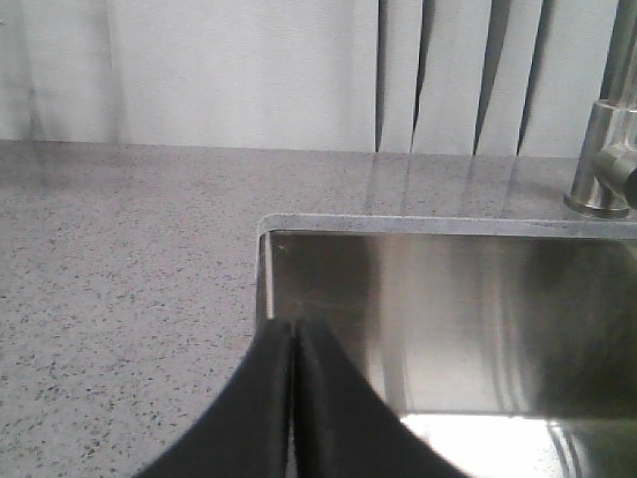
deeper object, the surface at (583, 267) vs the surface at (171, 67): surface at (171, 67)
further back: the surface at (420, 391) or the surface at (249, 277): surface at (420, 391)
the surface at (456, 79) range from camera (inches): 24.1
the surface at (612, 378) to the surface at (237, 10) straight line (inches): 20.0
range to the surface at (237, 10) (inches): 22.5
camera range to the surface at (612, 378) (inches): 21.8
